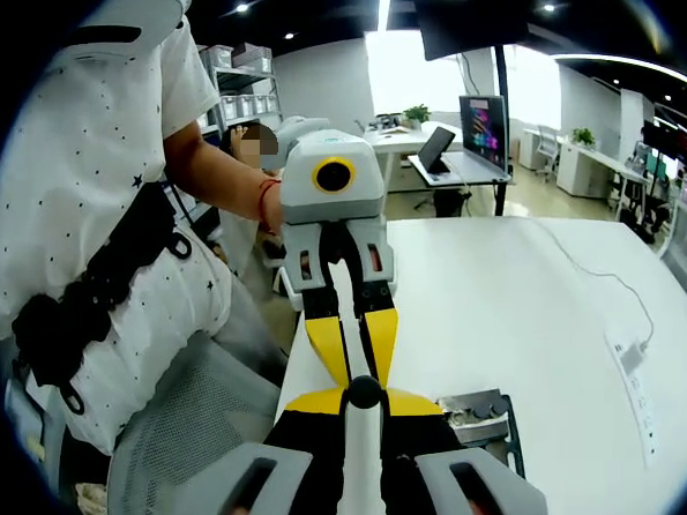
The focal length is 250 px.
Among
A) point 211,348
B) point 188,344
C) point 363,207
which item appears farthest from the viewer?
point 211,348

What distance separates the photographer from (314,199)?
0.172 m

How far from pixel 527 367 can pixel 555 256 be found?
0.343 meters

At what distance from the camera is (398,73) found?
123.41 inches

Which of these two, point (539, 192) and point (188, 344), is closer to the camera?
point (188, 344)

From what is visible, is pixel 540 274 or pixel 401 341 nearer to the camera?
pixel 401 341

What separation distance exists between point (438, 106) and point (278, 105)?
2.575 metres

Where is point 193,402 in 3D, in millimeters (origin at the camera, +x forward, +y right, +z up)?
(217, -185, -170)

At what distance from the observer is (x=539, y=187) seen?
8.191 feet

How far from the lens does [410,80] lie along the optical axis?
3.178 m

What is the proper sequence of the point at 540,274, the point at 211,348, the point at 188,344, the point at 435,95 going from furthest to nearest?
the point at 435,95
the point at 540,274
the point at 211,348
the point at 188,344

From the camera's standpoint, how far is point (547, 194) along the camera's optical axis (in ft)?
7.574

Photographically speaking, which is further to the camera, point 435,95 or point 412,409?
point 435,95

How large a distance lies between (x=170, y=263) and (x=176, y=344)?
0.086 m

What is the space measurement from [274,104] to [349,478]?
3.299 meters

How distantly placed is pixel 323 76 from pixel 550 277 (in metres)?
4.333

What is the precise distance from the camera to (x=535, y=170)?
3012mm

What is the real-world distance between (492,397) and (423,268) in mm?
309

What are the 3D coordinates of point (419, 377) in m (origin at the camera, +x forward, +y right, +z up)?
(0.299, 0.105, -0.165)

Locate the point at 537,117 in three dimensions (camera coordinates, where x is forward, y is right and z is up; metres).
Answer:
(2.737, 3.310, 2.549)

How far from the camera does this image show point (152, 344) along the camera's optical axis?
168 millimetres

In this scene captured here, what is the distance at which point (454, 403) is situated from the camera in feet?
0.718

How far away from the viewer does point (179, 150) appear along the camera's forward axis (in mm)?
286
